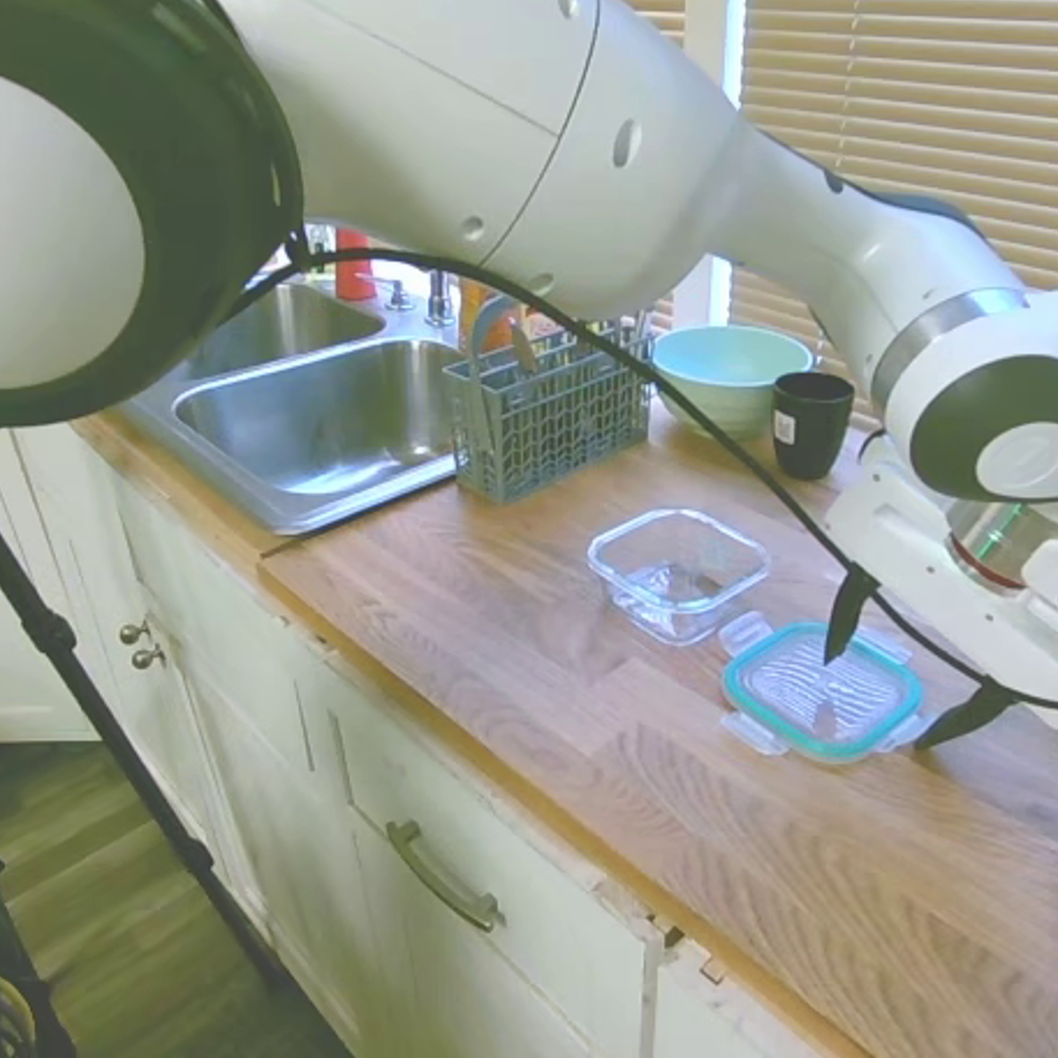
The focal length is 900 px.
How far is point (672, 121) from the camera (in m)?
0.28
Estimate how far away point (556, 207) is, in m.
0.28
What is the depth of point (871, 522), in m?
0.58
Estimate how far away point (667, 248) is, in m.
0.30
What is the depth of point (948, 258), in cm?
43.6
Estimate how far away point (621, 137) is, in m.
0.27
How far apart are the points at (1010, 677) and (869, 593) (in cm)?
10.3
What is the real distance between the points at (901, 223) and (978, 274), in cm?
5.4
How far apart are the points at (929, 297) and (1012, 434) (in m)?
0.08
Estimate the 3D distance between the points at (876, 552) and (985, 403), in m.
0.21
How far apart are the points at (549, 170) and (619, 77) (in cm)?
3.5
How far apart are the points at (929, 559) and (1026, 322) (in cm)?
19.8
